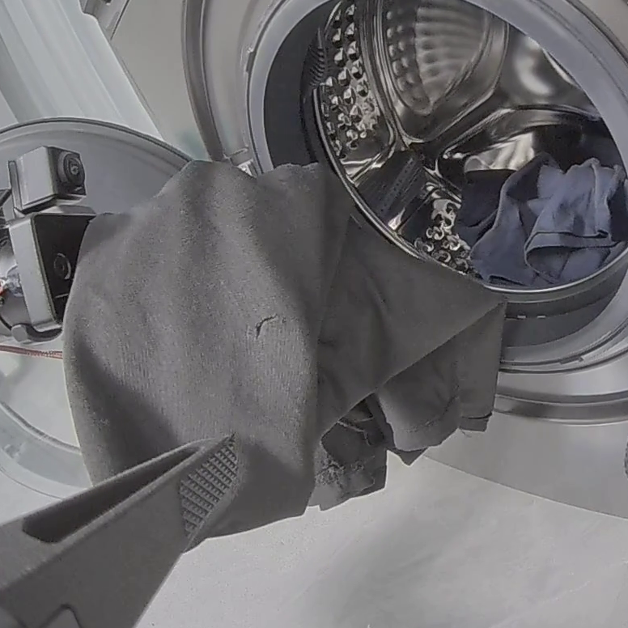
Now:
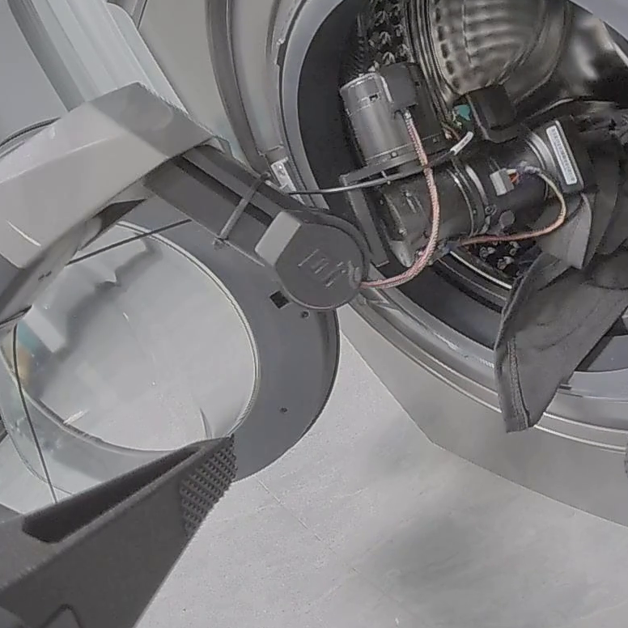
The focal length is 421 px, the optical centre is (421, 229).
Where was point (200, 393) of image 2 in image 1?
hidden
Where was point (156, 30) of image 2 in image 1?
[129, 41]
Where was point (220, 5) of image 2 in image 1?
[195, 17]
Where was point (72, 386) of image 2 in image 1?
[39, 387]
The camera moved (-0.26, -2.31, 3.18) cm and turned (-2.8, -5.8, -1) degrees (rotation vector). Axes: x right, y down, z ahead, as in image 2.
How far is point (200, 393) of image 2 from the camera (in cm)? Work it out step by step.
Same point in image 1: hidden, so can't triangulate
Depth by eye ~ 40.1 cm
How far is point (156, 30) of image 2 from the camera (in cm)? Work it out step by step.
Same point in image 1: (129, 41)
Lens distortion: too large to triangulate
Depth by eye ~ 31.8 cm
